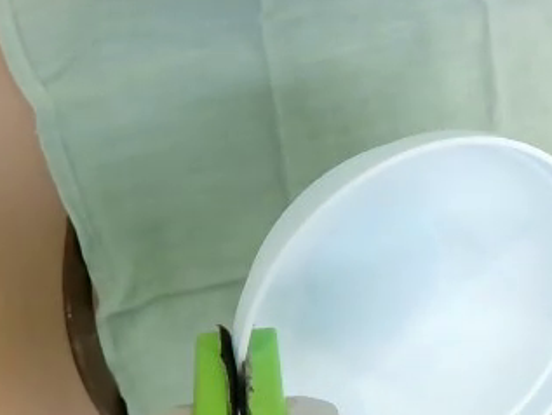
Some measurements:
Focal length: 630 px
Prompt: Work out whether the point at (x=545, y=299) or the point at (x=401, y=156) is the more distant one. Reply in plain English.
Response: Between the point at (x=545, y=299) and the point at (x=401, y=156), the greater distance from the camera belongs to the point at (x=545, y=299).

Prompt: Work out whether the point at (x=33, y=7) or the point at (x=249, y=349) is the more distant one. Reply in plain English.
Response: Between the point at (x=33, y=7) and the point at (x=249, y=349), the greater distance from the camera belongs to the point at (x=33, y=7).

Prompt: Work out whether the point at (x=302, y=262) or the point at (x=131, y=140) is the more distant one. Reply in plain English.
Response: Between the point at (x=302, y=262) and the point at (x=131, y=140), the greater distance from the camera belongs to the point at (x=131, y=140).

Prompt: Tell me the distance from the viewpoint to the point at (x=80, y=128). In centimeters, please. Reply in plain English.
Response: In camera coordinates, the point at (x=80, y=128) has a depth of 24.7 centimetres.

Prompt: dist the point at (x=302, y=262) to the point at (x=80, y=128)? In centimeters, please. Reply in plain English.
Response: The estimated distance from the point at (x=80, y=128) to the point at (x=302, y=262) is 13.1 centimetres.

